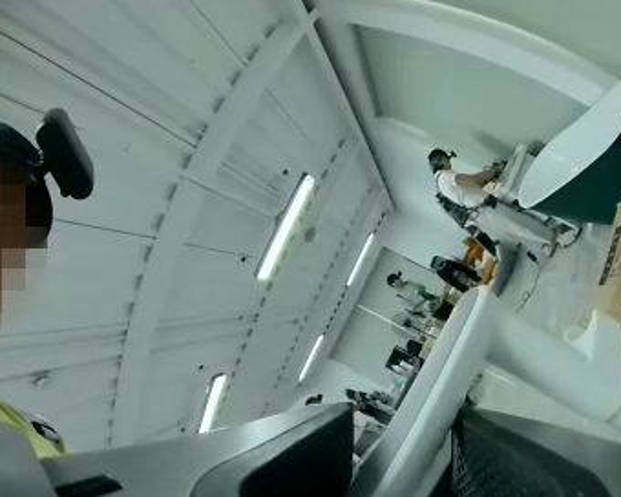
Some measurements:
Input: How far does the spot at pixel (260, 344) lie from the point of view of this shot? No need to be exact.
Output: 4.1 m.
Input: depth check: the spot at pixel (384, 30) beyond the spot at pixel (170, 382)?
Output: No.
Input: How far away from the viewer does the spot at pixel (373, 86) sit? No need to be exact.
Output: 2.8 m.
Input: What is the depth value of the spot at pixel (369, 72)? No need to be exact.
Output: 2.6 m.
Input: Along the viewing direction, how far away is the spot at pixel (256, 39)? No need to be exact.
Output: 1.9 m.
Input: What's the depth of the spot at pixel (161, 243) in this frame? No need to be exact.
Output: 2.1 m.
